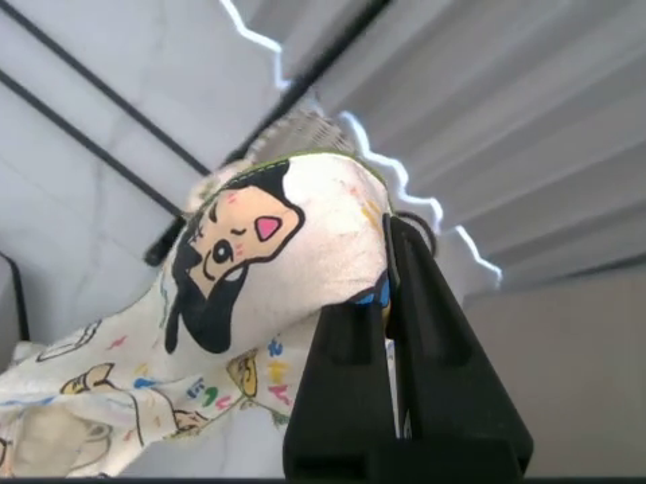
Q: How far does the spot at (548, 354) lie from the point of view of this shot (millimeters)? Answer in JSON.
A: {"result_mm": 1246}
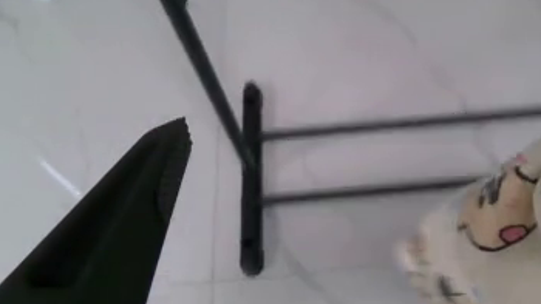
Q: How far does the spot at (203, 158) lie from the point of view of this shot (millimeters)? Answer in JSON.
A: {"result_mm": 1048}
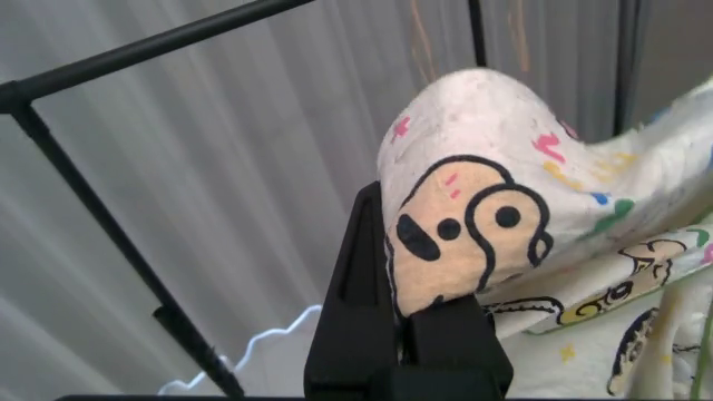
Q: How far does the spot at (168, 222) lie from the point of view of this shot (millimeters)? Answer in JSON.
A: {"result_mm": 1140}
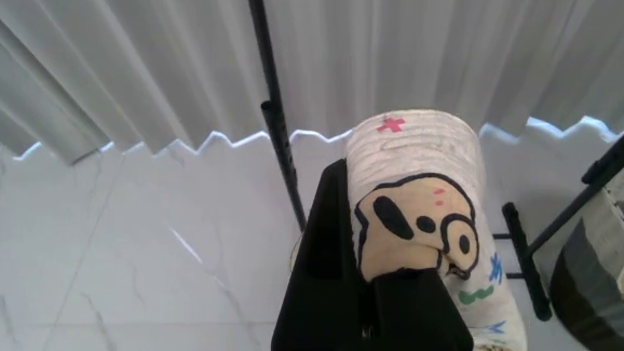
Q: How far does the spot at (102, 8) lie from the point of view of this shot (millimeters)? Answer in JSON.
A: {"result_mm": 1077}
